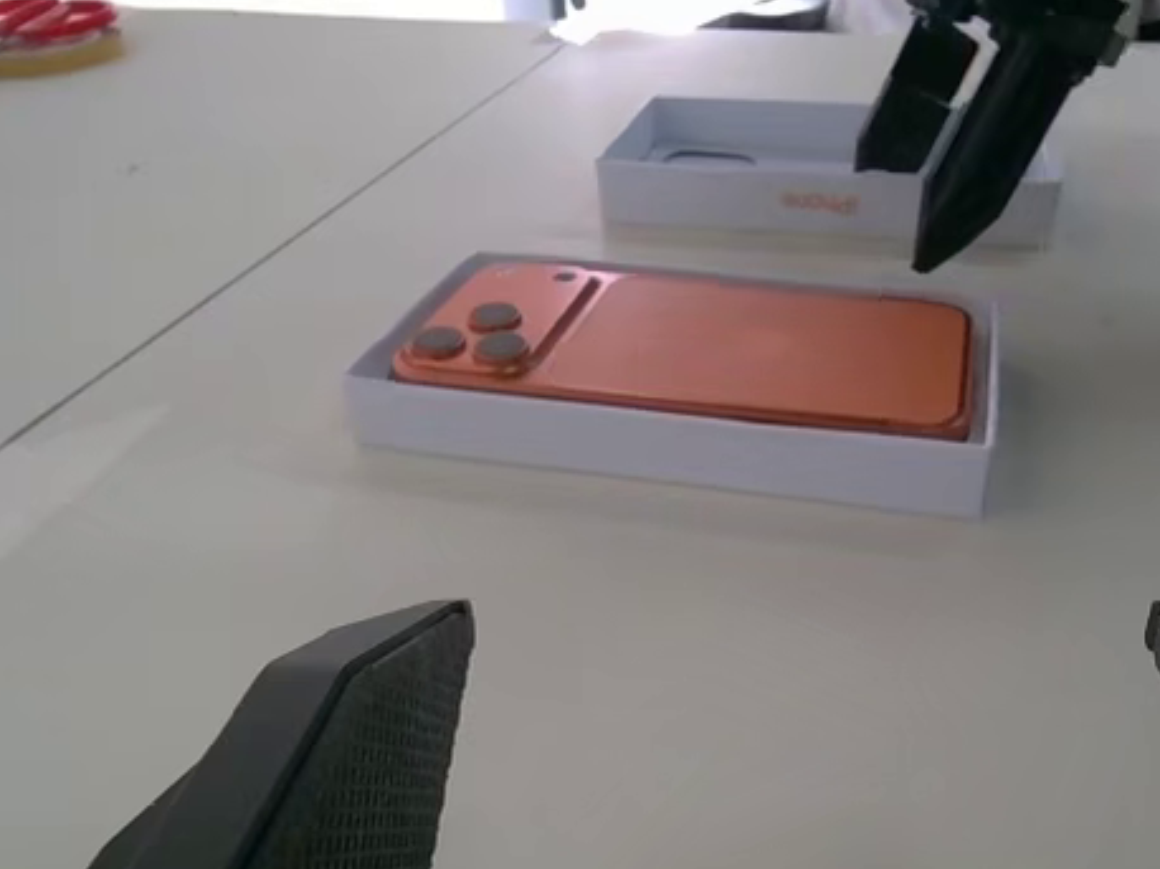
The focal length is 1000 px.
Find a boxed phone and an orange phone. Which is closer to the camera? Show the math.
Boxed phone: at (897, 472), depth ≈ 25.1 cm
Orange phone: at (659, 340), depth ≈ 28.7 cm
Comparison: 25.1 < 28.7
Closer: boxed phone
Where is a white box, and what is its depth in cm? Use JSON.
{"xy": [811, 464], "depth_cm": 25.6}
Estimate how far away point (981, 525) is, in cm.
26.5
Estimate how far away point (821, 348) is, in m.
0.28
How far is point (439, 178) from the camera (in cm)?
47.6
